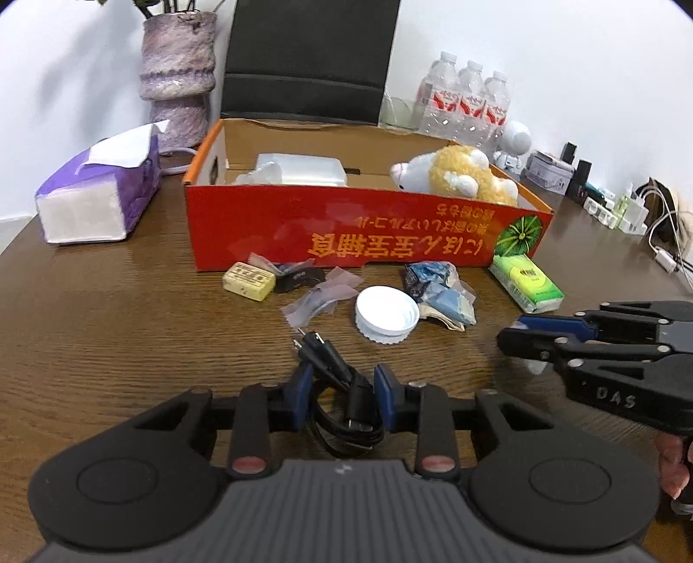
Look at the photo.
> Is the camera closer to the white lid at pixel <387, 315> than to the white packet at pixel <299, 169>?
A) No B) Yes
B) Yes
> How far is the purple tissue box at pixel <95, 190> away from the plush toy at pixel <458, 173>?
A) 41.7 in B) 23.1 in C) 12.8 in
C) 12.8 in
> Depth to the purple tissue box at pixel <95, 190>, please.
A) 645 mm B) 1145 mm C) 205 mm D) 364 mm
C) 205 mm
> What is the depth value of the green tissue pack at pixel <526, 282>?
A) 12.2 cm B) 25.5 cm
B) 25.5 cm
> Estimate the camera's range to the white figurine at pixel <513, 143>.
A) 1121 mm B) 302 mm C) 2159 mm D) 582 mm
D) 582 mm
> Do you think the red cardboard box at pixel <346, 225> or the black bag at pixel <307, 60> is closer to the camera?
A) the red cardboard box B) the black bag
A) the red cardboard box
